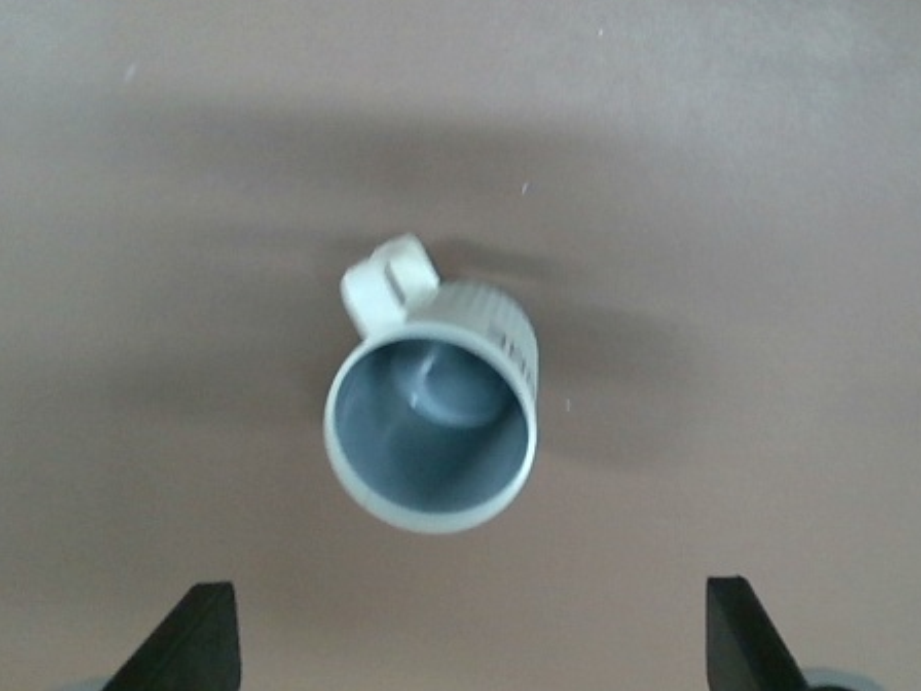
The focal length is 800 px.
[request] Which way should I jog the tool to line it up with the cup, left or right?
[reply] left
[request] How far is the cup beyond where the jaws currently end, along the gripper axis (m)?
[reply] 0.234 m
